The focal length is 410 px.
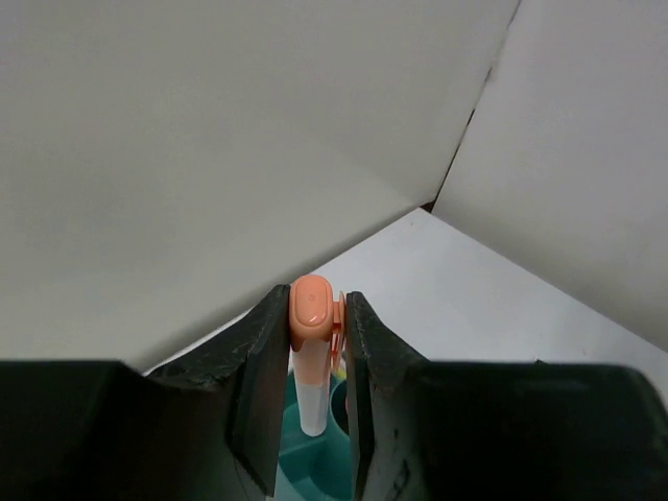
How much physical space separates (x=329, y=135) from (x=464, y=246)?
1.347 ft

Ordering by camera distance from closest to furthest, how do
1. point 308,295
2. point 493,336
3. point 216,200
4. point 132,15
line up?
point 308,295
point 132,15
point 216,200
point 493,336

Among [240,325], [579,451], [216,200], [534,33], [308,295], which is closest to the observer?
[579,451]

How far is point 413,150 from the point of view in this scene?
65.2cm

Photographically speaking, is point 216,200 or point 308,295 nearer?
point 308,295

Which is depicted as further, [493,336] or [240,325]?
[493,336]

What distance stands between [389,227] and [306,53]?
438mm

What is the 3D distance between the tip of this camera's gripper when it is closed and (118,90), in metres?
0.194

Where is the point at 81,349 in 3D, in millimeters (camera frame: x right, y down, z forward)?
(-215, 81, 346)

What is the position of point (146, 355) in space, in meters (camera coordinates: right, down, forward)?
(-0.194, 0.105, 0.422)

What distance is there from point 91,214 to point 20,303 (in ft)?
0.251

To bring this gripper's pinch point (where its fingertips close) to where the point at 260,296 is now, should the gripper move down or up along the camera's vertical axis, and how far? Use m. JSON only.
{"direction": "down", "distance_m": 0.040}

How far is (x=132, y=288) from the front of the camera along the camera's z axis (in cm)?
35.2

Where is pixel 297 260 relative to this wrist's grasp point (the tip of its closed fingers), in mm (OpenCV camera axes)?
(-44, -8, 421)

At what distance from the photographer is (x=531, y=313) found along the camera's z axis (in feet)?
2.112

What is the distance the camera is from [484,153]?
2.489ft

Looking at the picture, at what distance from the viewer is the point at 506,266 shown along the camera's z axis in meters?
0.733

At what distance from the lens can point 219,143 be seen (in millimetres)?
332

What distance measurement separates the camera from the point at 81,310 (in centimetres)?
32.2

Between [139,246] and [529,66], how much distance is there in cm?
64.6

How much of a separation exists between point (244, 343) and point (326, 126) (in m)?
0.375

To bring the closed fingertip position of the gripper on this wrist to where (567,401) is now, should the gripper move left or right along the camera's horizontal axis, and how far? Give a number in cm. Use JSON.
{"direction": "right", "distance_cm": 2.4}

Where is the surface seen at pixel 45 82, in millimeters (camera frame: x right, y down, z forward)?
(-152, -90, 213)

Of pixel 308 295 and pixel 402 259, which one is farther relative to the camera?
pixel 402 259

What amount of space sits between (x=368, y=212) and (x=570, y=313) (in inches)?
14.56

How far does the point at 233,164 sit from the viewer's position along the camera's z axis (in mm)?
360

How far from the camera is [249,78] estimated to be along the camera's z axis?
1.039ft
